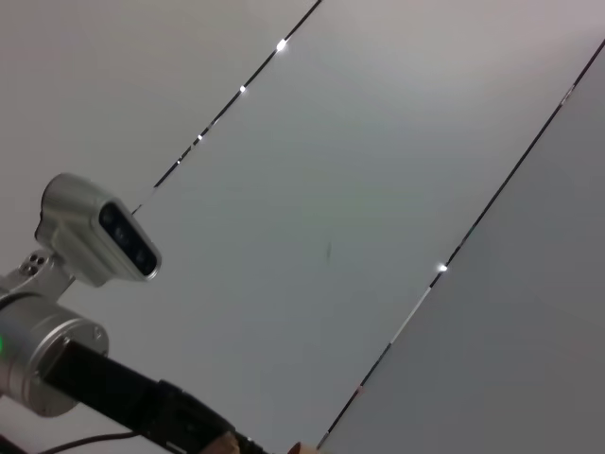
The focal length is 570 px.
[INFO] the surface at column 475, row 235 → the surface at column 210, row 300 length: 0.460 m
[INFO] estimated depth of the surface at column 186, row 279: 0.758 m
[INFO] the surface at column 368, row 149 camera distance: 0.864 m
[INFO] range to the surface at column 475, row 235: 0.961 m
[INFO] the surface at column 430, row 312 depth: 0.909 m
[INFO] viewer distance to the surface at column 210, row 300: 0.773 m
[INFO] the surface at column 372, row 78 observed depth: 0.860 m
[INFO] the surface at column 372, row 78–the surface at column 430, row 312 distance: 0.375 m
